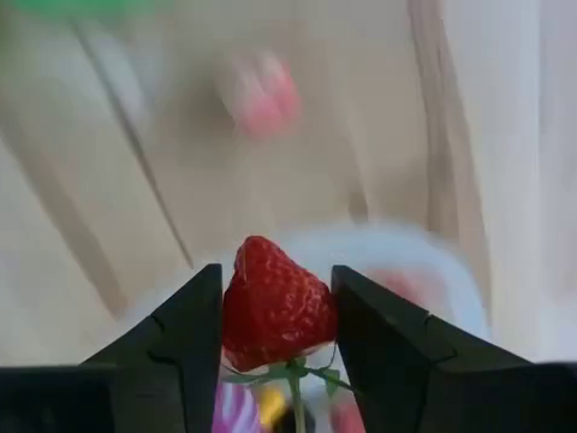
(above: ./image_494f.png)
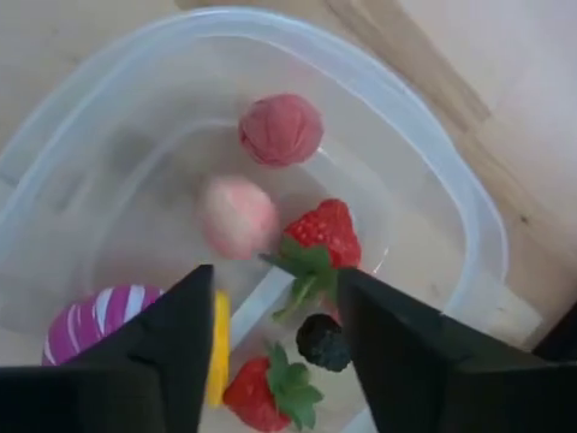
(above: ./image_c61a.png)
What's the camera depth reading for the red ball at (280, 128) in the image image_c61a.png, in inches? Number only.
5.5

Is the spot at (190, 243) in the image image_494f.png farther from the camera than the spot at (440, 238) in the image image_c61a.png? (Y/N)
N

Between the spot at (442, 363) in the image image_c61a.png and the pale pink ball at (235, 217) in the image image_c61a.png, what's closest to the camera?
spot at (442, 363) in the image image_c61a.png

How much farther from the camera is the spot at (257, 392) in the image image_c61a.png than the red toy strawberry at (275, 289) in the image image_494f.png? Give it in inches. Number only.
3.0

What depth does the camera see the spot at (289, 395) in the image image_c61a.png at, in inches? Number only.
7.0

